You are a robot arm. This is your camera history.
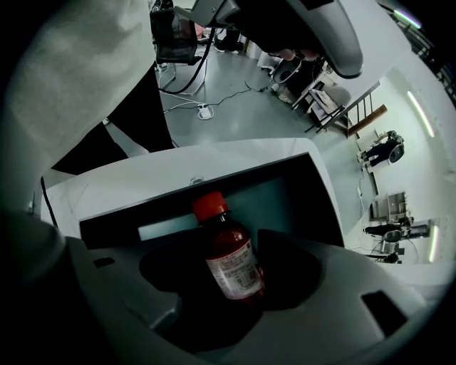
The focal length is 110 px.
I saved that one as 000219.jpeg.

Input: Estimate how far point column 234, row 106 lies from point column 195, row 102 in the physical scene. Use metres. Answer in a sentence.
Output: It's about 0.50 m.
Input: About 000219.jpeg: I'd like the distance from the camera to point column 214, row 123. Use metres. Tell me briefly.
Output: Roughly 1.12 m.
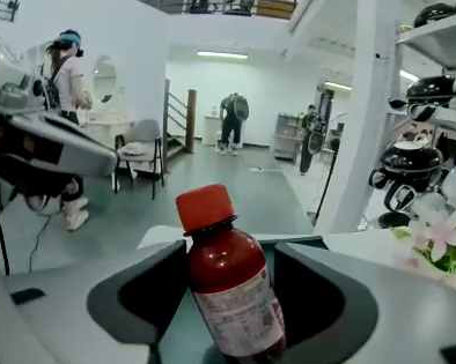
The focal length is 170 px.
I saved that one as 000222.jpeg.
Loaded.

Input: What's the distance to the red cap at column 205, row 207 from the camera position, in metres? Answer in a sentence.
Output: It's about 0.09 m away.
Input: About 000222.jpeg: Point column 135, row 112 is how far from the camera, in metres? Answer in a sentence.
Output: Its depth is about 2.01 m.
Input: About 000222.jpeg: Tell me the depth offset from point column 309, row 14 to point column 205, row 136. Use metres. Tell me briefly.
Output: Around 2.91 m, I think.
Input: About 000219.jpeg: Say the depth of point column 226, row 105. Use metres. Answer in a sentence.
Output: The camera is 1.23 m from point column 226, row 105.
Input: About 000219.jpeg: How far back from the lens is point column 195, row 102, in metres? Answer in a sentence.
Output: I'd estimate 1.13 m.
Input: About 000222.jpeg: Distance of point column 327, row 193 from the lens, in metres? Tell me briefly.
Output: About 1.30 m from the camera.
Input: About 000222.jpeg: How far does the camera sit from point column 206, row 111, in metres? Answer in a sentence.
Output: Its depth is about 4.51 m.
